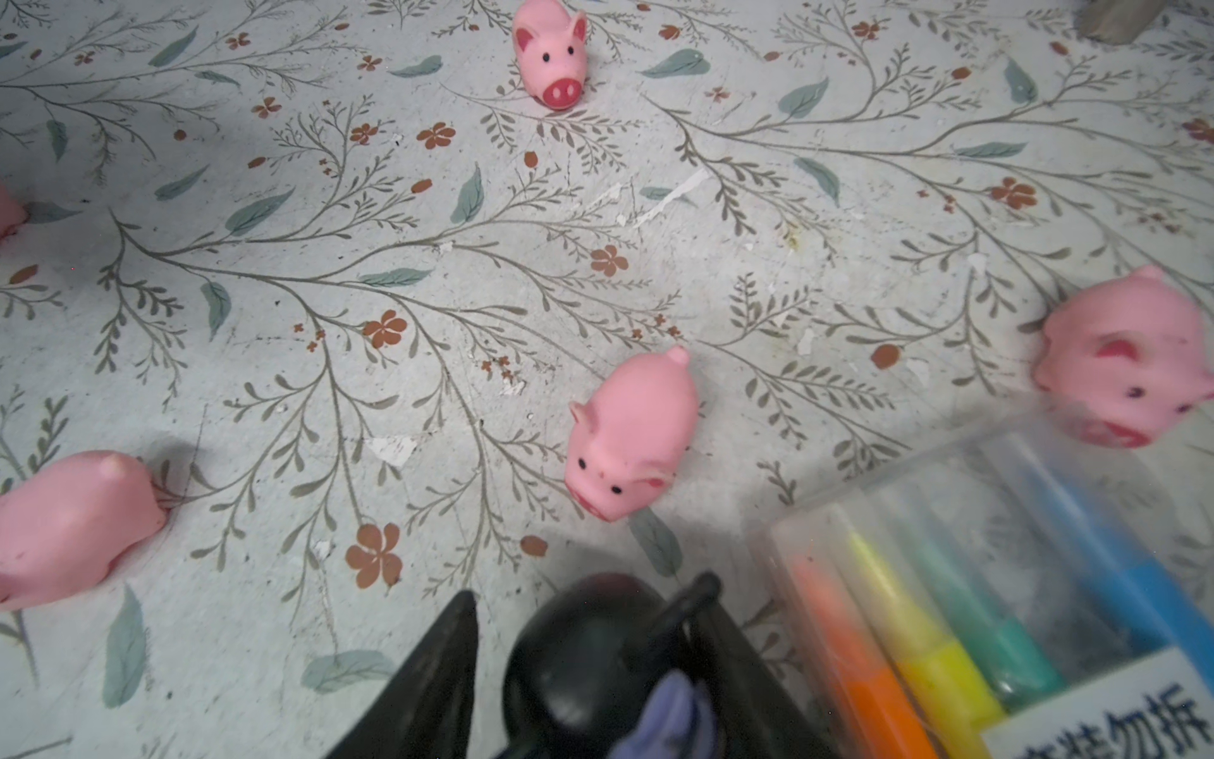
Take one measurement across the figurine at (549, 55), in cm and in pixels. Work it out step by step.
Physical size ≈ 3.1 cm
Edge pixels: (516, 55), (586, 55)
Apparent size = 586 − 516 = 70 px
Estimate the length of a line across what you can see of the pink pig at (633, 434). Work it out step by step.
Physical size ≈ 4.4 cm
Edge pixels: (567, 486), (695, 388)
Apparent size = √((695 − 567)² + (486 − 388)²) = 161 px
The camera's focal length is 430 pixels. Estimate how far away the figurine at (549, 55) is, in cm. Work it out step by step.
Depth = focal length × physical size ÷ apparent size = 430 × 3.1 ÷ 70 = 19.0 cm
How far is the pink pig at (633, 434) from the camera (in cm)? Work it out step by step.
Depth = focal length × physical size ÷ apparent size = 430 × 4.4 ÷ 161 = 11.8 cm
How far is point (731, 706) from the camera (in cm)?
7.3
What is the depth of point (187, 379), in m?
0.16
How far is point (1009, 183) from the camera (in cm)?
17.0
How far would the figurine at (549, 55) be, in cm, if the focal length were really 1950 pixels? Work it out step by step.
Depth = focal length × physical size ÷ apparent size = 1950 × 3.1 ÷ 70 = 86.4 cm
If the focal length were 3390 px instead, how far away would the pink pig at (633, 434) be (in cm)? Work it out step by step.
Depth = focal length × physical size ÷ apparent size = 3390 × 4.4 ÷ 161 = 92.6 cm
